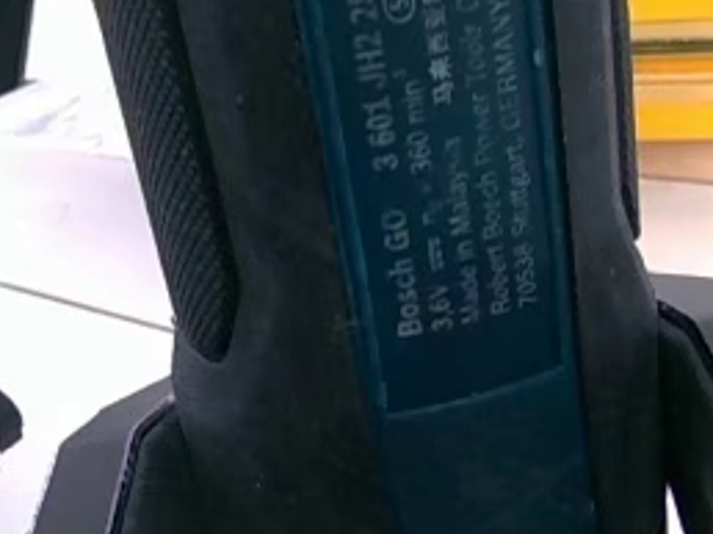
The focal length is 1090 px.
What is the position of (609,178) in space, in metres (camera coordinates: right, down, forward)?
(0.016, -0.006, 0.071)

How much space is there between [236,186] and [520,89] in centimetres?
1.8

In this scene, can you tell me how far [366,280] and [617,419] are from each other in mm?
23

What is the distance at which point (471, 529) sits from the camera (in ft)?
0.245

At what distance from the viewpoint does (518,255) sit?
0.225 feet

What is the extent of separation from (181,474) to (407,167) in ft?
0.106

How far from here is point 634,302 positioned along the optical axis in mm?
76

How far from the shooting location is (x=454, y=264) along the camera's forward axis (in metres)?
0.067

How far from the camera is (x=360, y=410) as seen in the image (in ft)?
0.230

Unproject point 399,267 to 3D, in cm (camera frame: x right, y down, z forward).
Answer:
(0.3, 0.0, 6.7)

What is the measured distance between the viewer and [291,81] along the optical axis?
63 millimetres

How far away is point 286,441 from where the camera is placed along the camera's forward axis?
7.3 cm

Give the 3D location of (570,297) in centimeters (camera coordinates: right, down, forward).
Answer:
(1.4, 0.2, 7.1)

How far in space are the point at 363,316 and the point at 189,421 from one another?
20 millimetres

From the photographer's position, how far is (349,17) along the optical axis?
6.2 cm

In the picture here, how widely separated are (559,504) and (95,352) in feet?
1.045

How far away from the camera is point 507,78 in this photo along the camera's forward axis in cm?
6.5

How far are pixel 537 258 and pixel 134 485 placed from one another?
3.1 cm
